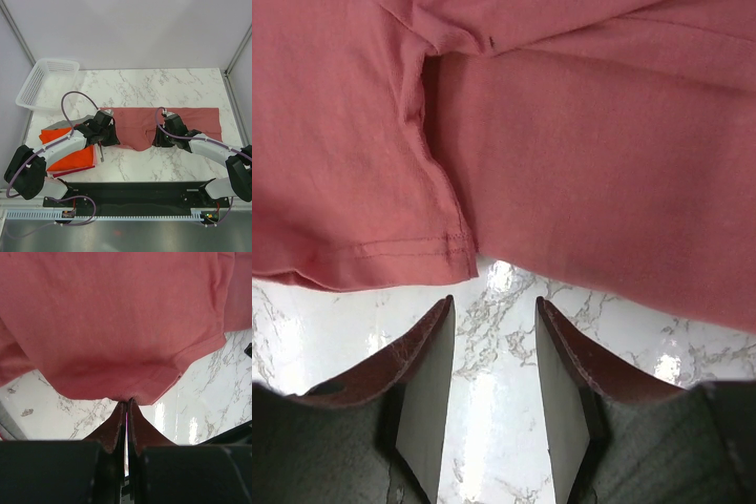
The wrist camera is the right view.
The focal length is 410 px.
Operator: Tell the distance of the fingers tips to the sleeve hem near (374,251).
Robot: About 3.2 in.
